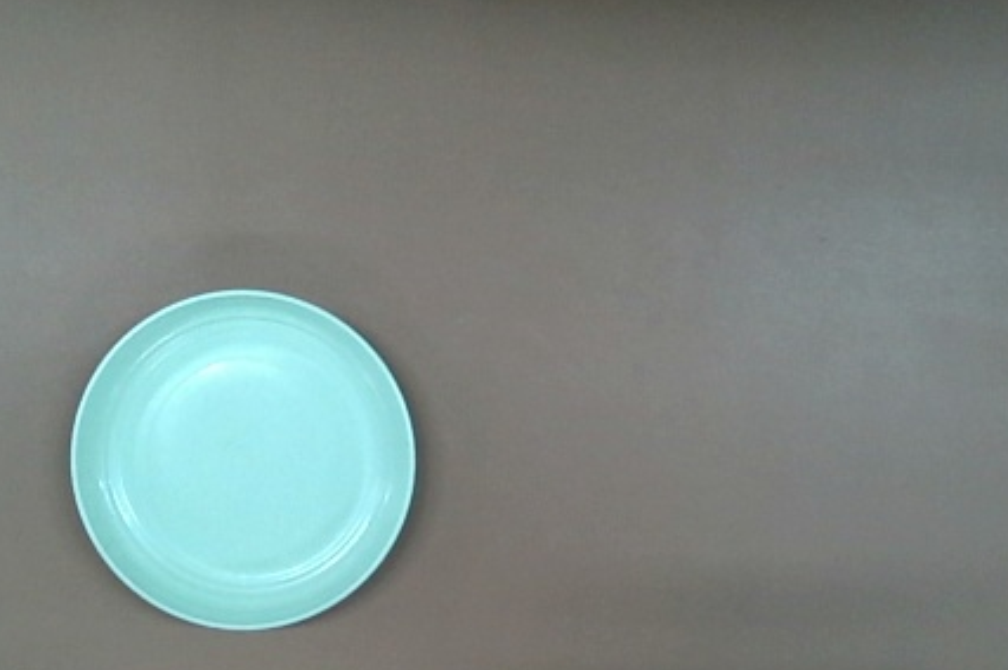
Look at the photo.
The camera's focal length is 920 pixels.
I'm wondering whether the green plate @ (241, 437) is less wide than 300mm. Write 1 for yes and 0 for no.
1
Need depth of the green plate @ (241, 437) from the camera. Use a full sentence.
The distance from the camera to the green plate @ (241, 437) comes out to 549mm.
